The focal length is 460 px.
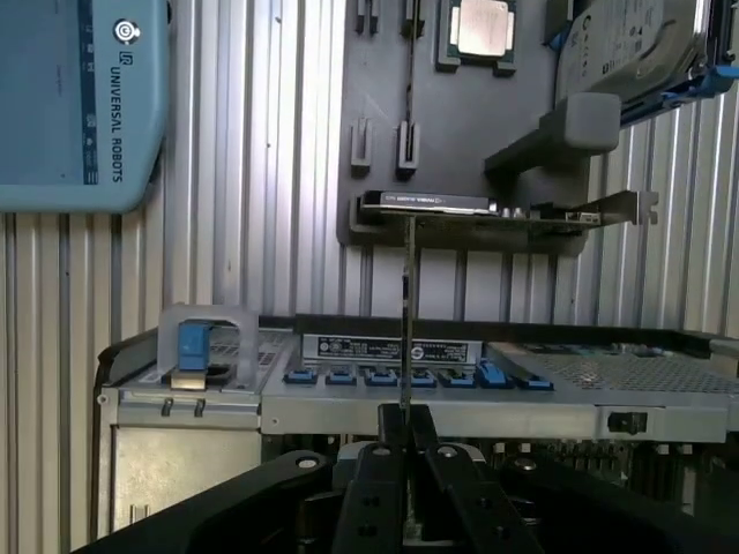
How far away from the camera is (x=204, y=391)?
0.20 metres

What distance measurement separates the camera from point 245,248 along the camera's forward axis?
1.195ft

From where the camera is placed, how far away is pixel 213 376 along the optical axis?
21.8 centimetres

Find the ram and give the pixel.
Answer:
[408,336]

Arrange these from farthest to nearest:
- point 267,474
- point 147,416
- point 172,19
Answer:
point 172,19, point 147,416, point 267,474

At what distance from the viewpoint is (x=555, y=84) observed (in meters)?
0.36

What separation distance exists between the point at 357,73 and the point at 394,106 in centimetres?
3.9

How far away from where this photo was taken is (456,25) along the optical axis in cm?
34.6

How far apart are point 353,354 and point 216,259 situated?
134mm

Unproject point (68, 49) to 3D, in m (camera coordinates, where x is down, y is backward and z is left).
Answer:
(-0.163, -0.313, 0.209)

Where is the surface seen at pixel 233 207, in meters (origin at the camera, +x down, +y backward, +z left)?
(-0.060, -0.362, 0.107)

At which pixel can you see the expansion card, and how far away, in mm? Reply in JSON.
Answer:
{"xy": [508, 210], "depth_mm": 306}

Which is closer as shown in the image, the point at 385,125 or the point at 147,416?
the point at 147,416

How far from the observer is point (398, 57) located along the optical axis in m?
0.36

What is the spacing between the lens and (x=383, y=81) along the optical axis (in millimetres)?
357

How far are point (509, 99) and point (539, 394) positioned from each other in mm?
247

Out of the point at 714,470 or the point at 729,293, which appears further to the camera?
the point at 729,293

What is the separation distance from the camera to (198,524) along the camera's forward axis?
3.05 inches

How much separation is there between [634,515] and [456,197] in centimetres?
23.6
